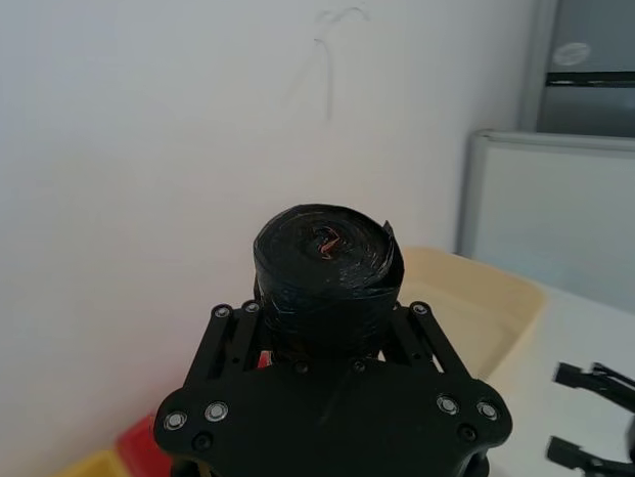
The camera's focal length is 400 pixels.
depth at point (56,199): 35 cm
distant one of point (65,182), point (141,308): point (141,308)
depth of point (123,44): 34 cm
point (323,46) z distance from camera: 49 cm
